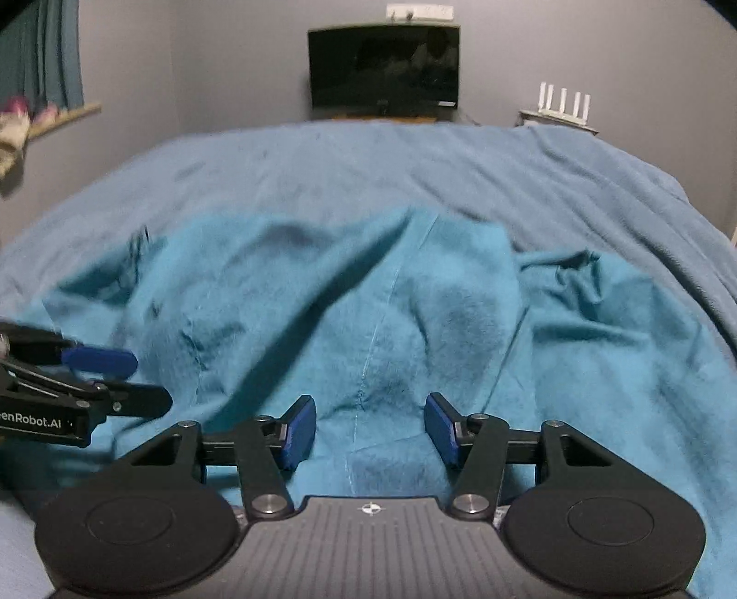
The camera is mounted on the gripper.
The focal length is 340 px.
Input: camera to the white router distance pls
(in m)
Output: 1.35 m
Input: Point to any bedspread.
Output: (414, 170)
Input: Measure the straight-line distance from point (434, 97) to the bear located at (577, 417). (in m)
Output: I can't answer that: there isn't a bear in the photo.
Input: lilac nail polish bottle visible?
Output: No
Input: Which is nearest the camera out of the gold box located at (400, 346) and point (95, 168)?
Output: I don't see any gold box in this image.
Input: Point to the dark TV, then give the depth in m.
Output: (384, 66), 1.38 m
